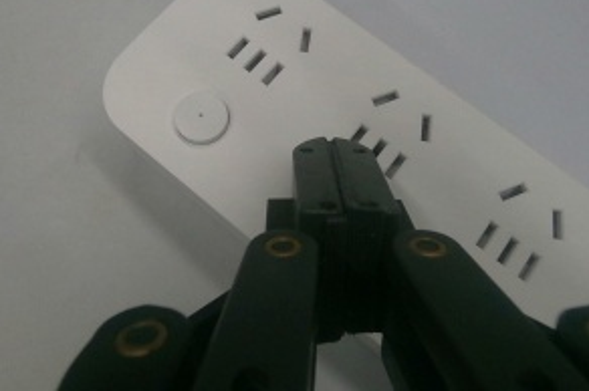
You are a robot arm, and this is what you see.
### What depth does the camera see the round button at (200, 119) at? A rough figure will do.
12cm

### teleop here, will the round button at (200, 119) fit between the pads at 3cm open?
yes

